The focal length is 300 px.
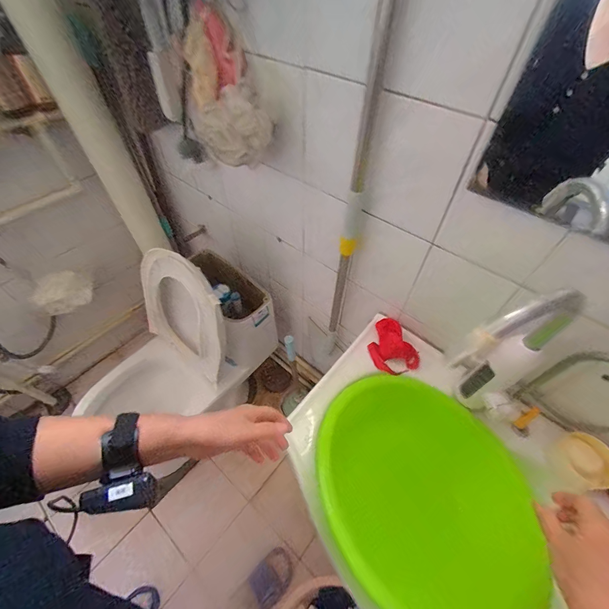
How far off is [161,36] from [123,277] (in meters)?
0.86

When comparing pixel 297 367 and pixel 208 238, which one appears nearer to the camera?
pixel 208 238

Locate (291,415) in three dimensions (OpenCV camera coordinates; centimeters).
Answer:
(-2.6, 21.7, 59.4)

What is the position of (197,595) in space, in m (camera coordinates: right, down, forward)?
(-0.330, 0.904, 0.944)

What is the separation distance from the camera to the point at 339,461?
60.8cm

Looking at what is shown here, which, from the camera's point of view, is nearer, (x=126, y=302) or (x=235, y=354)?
(x=235, y=354)

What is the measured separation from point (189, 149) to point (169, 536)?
1227 millimetres

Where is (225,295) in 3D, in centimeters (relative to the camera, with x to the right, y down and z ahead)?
(-24.3, -2.8, 93.9)

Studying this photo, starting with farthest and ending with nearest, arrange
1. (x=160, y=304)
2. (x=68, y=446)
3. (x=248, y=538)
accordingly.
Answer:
(x=248, y=538) > (x=160, y=304) > (x=68, y=446)

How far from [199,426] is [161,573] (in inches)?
39.35

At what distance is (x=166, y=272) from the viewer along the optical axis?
32.87 inches

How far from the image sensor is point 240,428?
1.287 ft

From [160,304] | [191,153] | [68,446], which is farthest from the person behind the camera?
[160,304]

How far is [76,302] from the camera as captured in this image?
107.0cm

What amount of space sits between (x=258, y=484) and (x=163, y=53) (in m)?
1.29

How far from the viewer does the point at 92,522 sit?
1017mm

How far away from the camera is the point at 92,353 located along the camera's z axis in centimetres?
128.1

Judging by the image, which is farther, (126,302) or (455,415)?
(126,302)

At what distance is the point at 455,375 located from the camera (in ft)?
2.11

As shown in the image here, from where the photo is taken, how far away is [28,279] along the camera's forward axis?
950mm

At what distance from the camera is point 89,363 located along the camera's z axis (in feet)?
4.30

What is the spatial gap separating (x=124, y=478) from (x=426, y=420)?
1.605ft

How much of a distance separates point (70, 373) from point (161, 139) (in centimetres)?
107.3
